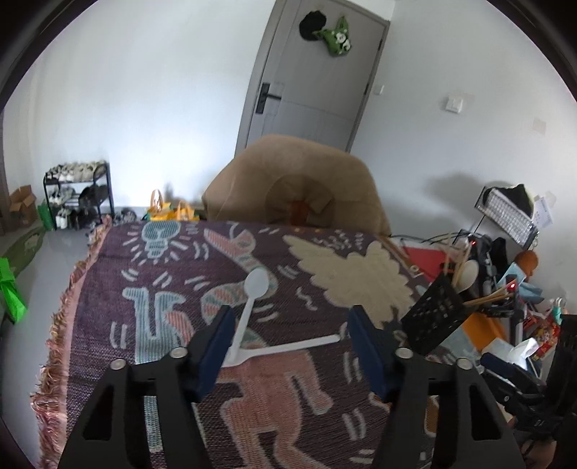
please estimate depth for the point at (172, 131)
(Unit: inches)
48.1

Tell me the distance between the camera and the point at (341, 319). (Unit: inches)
12.7

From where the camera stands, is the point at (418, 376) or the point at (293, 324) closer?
point at (418, 376)

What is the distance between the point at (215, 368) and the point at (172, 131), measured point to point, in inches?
64.6

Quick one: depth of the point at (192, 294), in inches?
11.4

